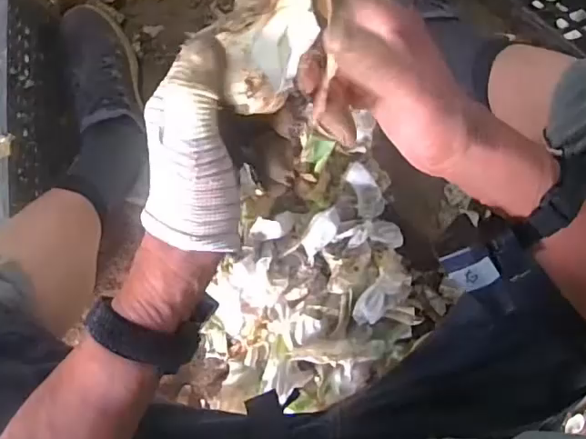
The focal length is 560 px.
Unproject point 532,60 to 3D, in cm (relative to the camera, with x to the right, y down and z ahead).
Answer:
(25.1, -13.8, 51.6)

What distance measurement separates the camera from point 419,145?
28.9 centimetres

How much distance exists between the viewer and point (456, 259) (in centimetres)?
32.4

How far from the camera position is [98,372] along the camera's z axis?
29.7 centimetres

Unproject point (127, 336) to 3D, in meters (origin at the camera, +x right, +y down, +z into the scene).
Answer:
(-0.088, 0.069, 0.303)

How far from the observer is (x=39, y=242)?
1.444 ft

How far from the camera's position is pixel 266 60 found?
11.23 inches

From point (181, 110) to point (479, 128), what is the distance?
0.542 feet

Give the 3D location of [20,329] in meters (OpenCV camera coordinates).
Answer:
(-0.185, 0.087, 0.361)

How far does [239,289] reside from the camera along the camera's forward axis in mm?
708

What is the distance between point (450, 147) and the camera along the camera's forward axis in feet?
0.960

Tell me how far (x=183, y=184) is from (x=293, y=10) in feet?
0.344

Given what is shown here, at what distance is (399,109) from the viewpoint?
0.269 metres

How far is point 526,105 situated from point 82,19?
1.793ft

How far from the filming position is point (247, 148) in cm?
35.0

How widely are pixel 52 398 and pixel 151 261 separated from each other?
102mm

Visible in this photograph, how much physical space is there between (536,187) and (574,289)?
0.095 metres
